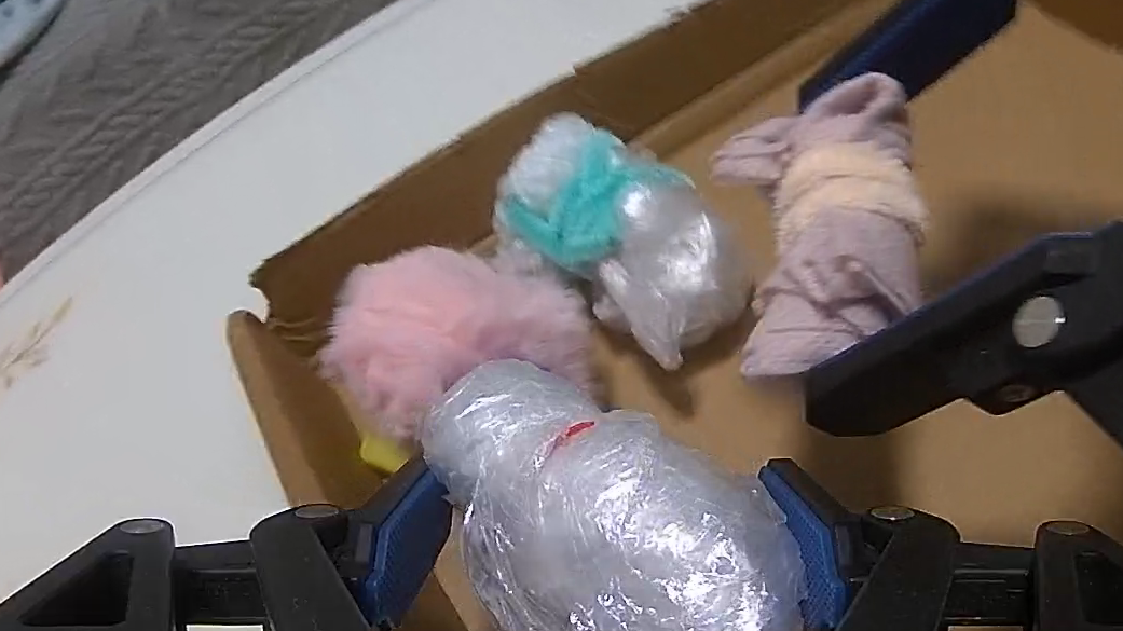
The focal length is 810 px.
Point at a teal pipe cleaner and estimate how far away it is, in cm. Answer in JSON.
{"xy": [576, 233], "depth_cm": 20.8}
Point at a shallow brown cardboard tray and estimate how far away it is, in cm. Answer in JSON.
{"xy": [1050, 131], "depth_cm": 24.1}
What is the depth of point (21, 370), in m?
0.29
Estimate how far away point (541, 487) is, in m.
0.13
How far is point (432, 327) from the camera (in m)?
0.18
